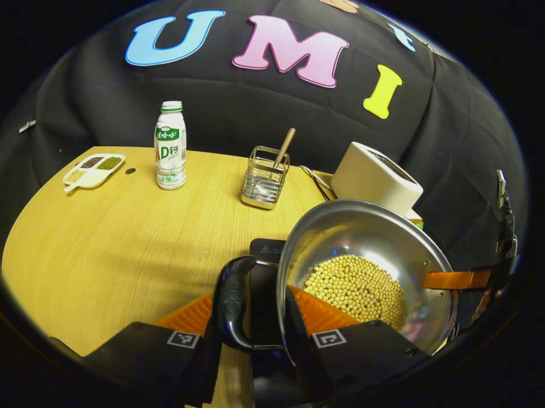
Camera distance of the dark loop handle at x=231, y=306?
9.2 cm

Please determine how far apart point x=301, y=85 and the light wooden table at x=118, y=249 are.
68.0 cm

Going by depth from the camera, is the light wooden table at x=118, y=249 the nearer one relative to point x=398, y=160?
Yes

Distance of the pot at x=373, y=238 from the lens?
24.1 cm

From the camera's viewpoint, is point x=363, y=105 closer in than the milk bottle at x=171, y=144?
No

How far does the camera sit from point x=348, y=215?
22.2 cm

